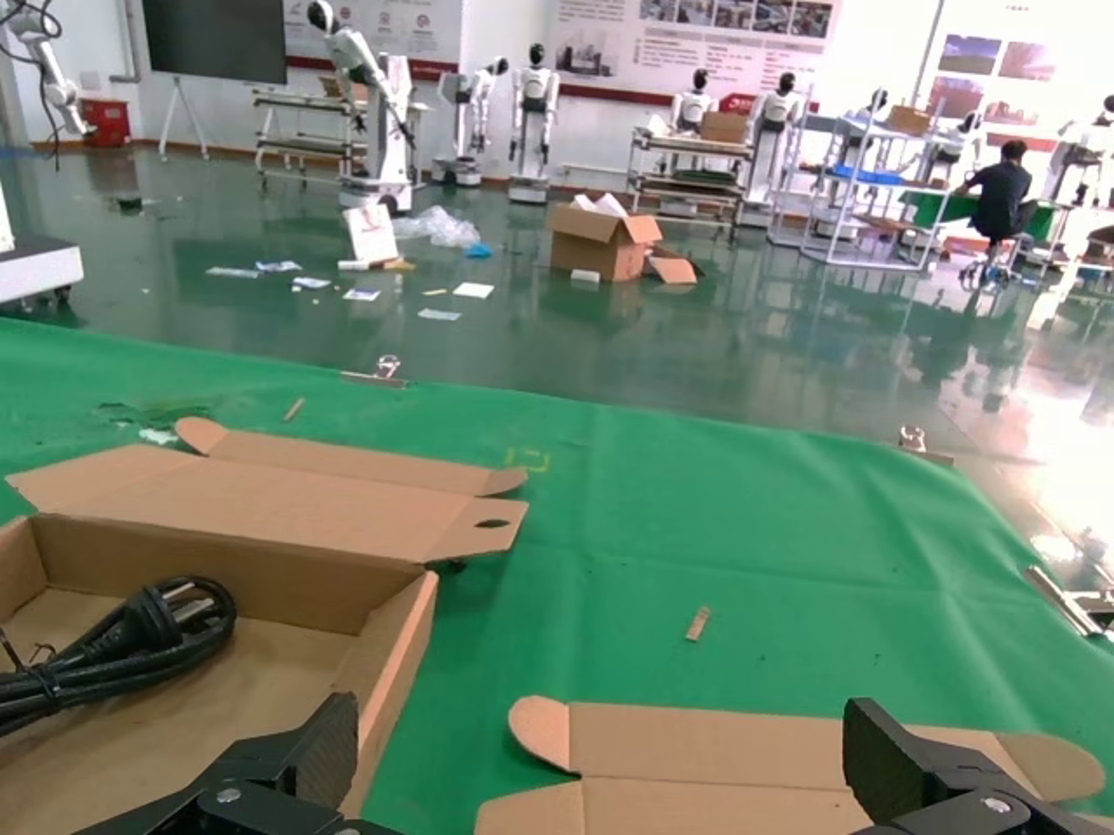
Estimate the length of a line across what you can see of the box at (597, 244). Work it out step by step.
Physical size ≈ 58.1 cm
Opposite edges: (551, 238), (646, 251)
Apparent size = √((646 − 551)² + (251 − 238)²) = 96 px
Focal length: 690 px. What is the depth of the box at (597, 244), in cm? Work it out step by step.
Distance = focal length × physical size ÷ apparent size = 690 × 58.1 ÷ 96 = 417.6 cm
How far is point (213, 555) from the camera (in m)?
0.40
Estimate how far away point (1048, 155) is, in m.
4.66
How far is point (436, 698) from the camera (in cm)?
36.8
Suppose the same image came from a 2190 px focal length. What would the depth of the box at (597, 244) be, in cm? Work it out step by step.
Distance = focal length × physical size ÷ apparent size = 2190 × 58.1 ÷ 96 = 1325.4 cm
